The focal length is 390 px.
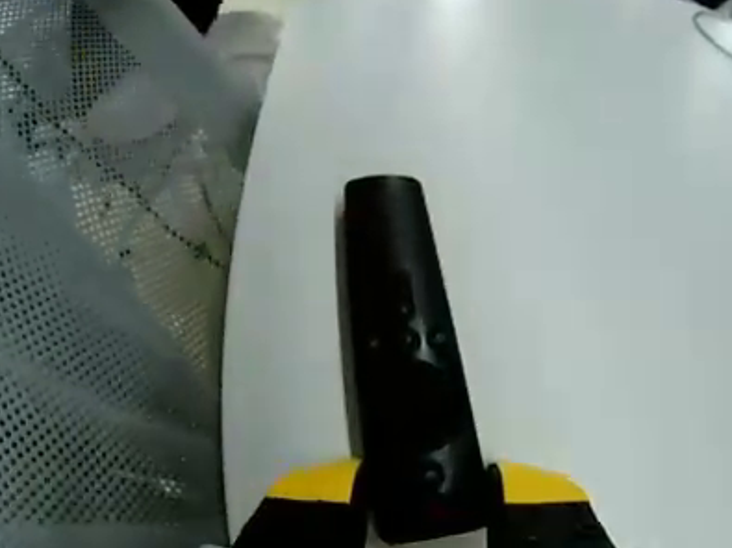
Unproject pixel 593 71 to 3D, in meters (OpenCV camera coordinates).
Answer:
(0.187, -0.175, 0.258)

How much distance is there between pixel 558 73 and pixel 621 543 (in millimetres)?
314

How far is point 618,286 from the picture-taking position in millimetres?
150

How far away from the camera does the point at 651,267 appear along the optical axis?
153 millimetres

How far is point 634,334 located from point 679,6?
82.8 centimetres

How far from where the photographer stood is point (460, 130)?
8.52 inches

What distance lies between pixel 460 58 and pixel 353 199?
0.187 meters

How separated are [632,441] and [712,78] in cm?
43.5

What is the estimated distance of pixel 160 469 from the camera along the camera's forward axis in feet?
0.427

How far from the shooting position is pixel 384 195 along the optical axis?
0.162 metres

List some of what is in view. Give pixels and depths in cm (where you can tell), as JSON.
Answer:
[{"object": "white table", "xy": [627, 204], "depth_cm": 17.5}, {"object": "mesh chair", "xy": [15, 297]}]

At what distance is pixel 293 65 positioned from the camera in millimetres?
283

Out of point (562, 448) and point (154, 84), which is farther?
point (154, 84)

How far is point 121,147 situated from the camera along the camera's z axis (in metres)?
0.179

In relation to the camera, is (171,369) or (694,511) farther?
(171,369)

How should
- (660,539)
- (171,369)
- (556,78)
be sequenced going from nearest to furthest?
(660,539) < (171,369) < (556,78)

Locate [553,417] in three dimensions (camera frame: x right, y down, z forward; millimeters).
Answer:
(67, 53, 125)

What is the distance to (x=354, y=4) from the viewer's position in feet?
1.198
